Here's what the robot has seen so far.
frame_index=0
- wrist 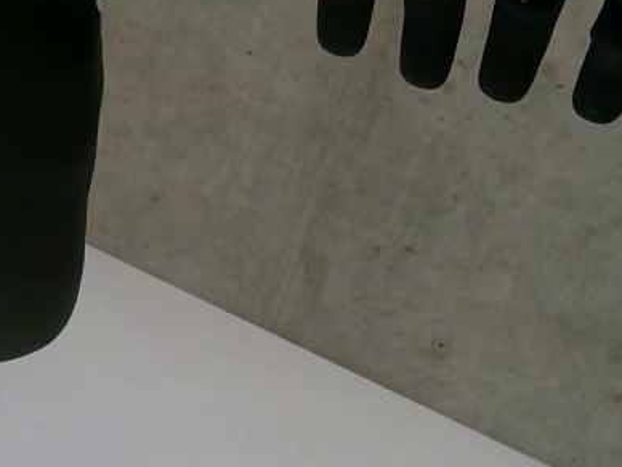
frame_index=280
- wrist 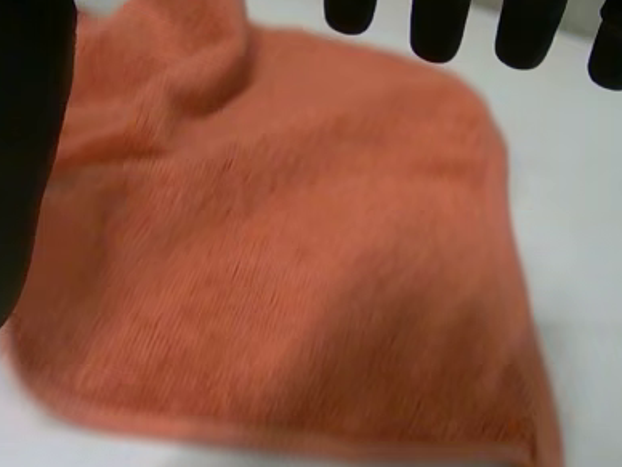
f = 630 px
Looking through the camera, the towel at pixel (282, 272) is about 26 centimetres away.
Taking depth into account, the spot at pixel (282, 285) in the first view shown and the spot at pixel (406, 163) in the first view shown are 22 centimetres apart.
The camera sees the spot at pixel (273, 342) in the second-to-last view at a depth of 77 centimetres.
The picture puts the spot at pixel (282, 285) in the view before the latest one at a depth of 80 centimetres.
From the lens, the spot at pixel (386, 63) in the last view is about 44 centimetres away.
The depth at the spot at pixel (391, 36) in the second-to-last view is 73 centimetres.
